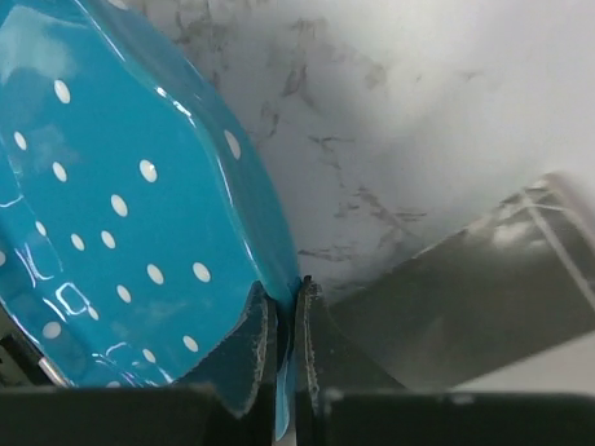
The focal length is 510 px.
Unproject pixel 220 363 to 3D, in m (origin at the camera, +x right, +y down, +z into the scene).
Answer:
(-0.014, 0.025, 0.089)

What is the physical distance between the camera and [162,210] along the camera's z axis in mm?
174

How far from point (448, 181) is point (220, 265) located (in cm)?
8.0

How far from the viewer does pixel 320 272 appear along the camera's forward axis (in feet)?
0.66

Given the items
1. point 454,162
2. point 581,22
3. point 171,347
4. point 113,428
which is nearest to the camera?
point 113,428

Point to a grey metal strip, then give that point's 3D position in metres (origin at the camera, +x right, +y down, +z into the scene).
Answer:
(466, 292), at (0.054, 0.023, 0.163)

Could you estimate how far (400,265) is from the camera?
18.4 cm

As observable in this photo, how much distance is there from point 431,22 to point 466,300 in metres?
0.09

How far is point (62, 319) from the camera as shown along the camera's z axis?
0.772ft

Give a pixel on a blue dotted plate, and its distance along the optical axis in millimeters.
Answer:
(78, 176), 190 millimeters

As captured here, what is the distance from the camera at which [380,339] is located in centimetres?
18.6

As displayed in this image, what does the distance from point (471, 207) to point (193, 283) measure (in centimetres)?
9.9

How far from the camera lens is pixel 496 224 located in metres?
0.16

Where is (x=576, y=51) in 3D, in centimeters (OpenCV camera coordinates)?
(7.5, -4.6, 13.6)

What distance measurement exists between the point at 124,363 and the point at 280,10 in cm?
16.5

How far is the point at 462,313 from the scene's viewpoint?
0.16m

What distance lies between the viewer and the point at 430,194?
16.9 cm

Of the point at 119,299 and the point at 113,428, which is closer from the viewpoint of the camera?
the point at 113,428

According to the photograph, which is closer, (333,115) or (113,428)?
(113,428)
